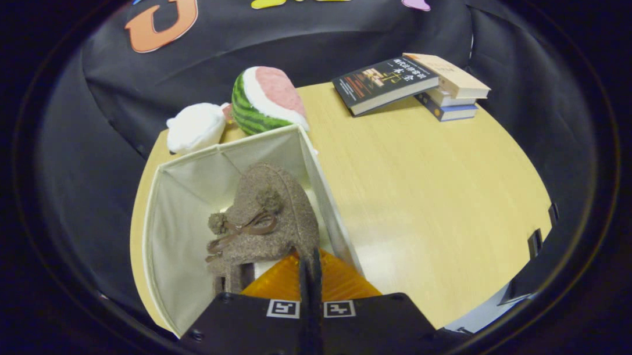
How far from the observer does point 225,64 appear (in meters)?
0.474

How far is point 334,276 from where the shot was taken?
0.101 meters

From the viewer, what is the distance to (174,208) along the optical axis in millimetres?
190

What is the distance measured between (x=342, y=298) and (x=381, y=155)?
1.084 feet

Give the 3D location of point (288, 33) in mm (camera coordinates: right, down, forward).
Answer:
(-97, -549, 434)

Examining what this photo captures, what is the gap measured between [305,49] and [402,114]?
1.393ft

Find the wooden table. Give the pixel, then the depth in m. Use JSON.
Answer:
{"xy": [435, 189], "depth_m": 0.293}

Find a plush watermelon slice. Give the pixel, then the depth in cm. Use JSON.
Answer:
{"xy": [266, 99], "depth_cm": 30.8}

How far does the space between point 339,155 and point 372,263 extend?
24.0cm

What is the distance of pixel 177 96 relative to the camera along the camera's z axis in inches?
19.49

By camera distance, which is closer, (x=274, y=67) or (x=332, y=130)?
(x=332, y=130)

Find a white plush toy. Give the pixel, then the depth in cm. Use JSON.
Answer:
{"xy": [197, 126], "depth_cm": 34.0}

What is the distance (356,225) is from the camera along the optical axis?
28.0 centimetres

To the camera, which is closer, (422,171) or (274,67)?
(422,171)

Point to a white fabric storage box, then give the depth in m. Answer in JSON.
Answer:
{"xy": [173, 217], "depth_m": 0.184}

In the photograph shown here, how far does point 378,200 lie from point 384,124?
0.233 meters

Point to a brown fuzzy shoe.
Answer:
(272, 211)

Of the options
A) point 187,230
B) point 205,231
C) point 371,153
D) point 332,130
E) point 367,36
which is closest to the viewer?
point 187,230

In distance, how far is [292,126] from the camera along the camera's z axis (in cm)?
18.6

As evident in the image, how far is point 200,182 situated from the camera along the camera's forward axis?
228mm

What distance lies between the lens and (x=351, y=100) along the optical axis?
41.7 cm

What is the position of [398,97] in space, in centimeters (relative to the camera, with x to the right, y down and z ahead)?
(20.2, -22.1, 38.7)
